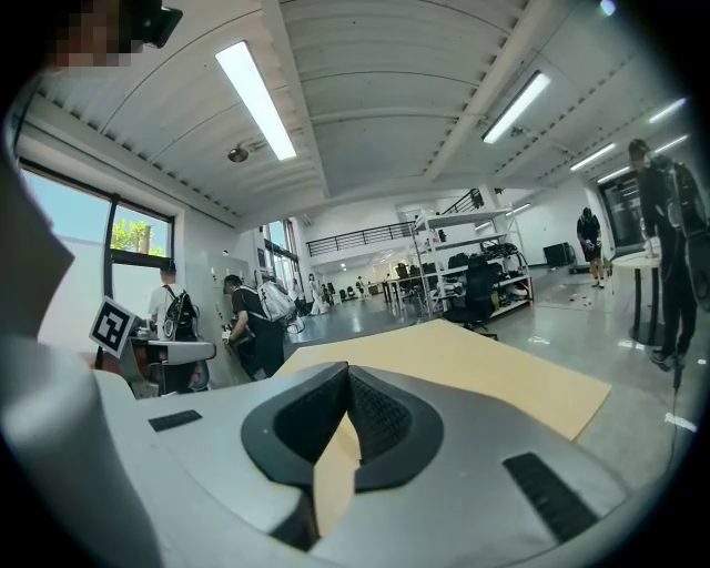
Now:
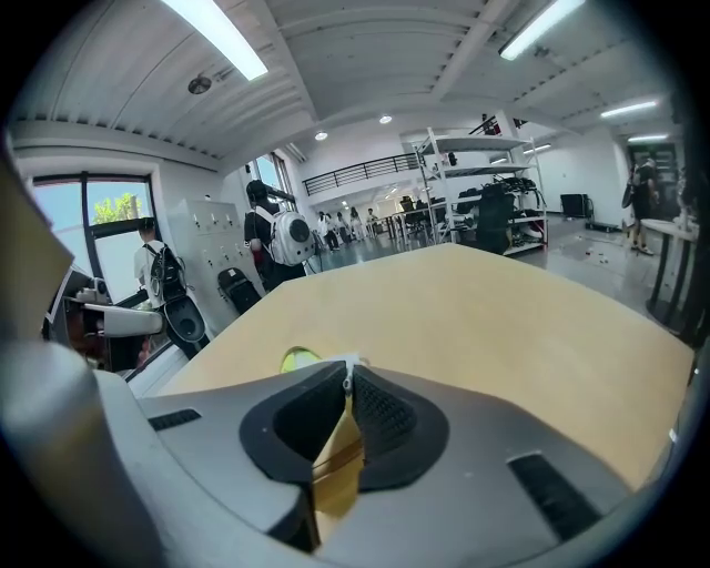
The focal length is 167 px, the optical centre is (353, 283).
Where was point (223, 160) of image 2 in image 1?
[241, 218]
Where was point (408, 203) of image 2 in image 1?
[403, 269]
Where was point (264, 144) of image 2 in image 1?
[280, 212]
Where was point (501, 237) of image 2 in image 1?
[487, 304]
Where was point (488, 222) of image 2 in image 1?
[475, 290]
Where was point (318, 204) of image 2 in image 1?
[319, 265]
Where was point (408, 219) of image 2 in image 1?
[403, 284]
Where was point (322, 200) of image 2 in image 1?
[323, 261]
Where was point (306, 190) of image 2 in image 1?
[309, 251]
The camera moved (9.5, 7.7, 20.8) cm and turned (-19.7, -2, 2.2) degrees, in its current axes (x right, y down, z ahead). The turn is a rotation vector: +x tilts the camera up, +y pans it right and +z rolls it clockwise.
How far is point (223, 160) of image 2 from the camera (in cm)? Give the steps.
Same point in image 1: (241, 218)
Lens distortion: too large to triangulate
Depth by eye ~ 203.7 cm
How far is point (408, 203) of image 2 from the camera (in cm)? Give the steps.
Same point in image 1: (403, 269)
Lens distortion: small
Corrected for the turn = (403, 269) rotated by (19.7, 2, -2.2) degrees = (413, 204)
Parallax in x = 413 - 408 = 5 px, too small to triangulate
Depth by eye ~ 400.3 cm
